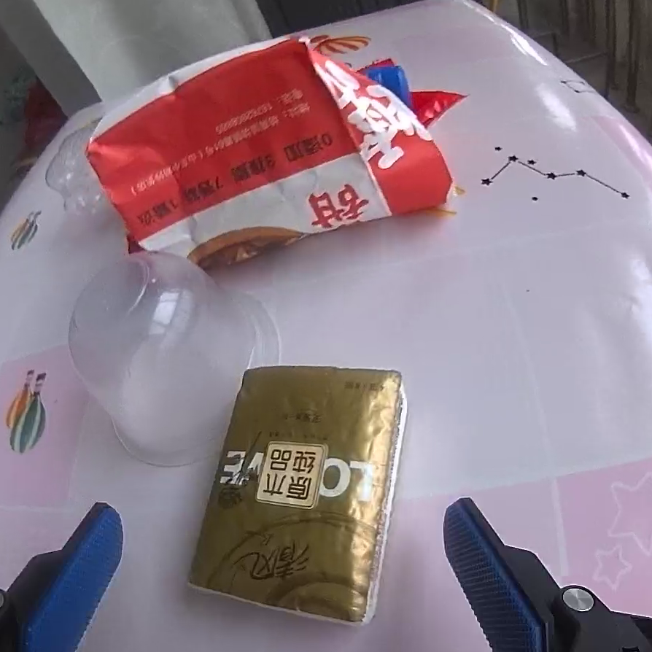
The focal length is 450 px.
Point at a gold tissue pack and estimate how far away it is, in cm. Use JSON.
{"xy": [299, 488], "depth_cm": 12.2}
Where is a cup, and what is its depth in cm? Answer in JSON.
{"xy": [157, 364], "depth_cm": 14.9}
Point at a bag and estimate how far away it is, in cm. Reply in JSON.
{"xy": [266, 160], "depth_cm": 16.0}
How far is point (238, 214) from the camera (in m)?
0.178
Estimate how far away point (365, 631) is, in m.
0.122
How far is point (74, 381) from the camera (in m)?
0.223
